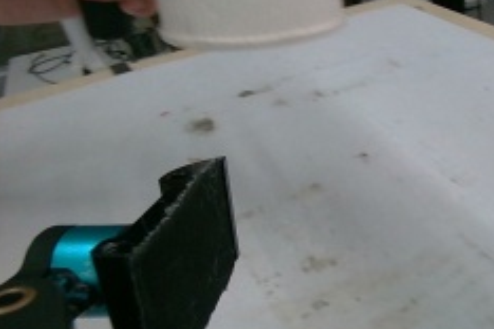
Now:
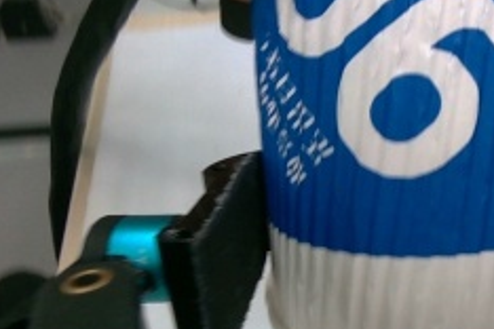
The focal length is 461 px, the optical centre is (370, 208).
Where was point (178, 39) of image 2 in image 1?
[59, 103]
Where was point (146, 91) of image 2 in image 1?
[33, 157]
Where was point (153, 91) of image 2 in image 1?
[40, 155]
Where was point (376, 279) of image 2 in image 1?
hidden
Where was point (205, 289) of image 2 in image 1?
on the gripper
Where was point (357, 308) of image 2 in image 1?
hidden
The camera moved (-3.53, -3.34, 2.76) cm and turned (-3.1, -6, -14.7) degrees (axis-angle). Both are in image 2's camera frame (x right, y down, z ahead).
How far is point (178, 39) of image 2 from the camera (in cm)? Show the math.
Match in image 1: (59, 103)
Lens distortion: small
Corrected for the turn = (59, 103) rotated by (3.1, 6, 14.7) degrees = (157, 17)
Parallax in y = 17 − 39 = -22 px
Pixels from centre = 17 − 208 = -191 px
Depth = (focal length × move down − pixels from centre × move ahead) ÷ parallax = (461 × (-3.34) − (-191) × 2.76) ÷ (-22) = (-1539.74 − (-527.16)) ÷ (-22) = -1012.58 ÷ (-22) = 46.0 cm
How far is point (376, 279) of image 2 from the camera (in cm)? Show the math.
Match in image 1: hidden, so can't triangulate
Estimated depth ≈ 8.8 cm
